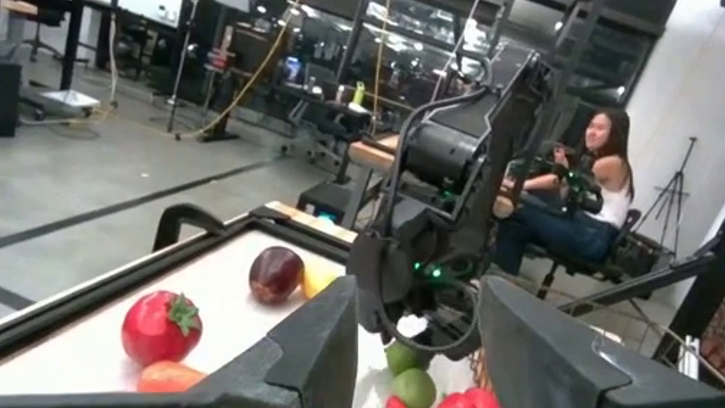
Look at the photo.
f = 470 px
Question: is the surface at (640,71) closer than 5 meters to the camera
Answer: yes

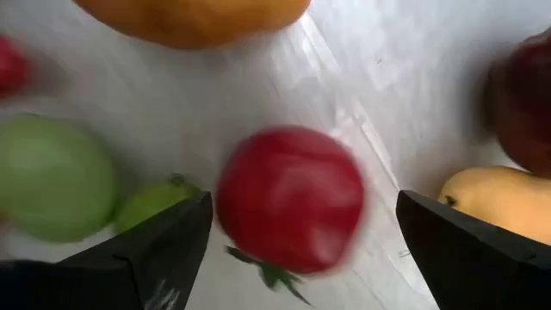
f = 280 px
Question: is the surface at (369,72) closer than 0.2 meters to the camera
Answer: yes

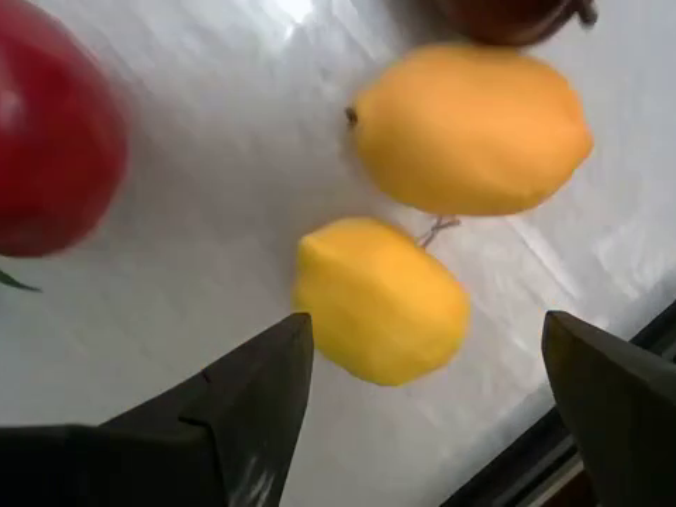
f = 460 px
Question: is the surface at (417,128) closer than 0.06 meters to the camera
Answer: no

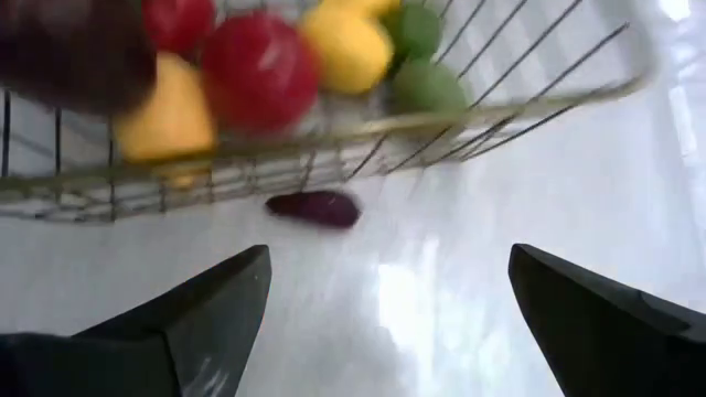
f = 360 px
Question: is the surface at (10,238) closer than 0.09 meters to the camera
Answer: no

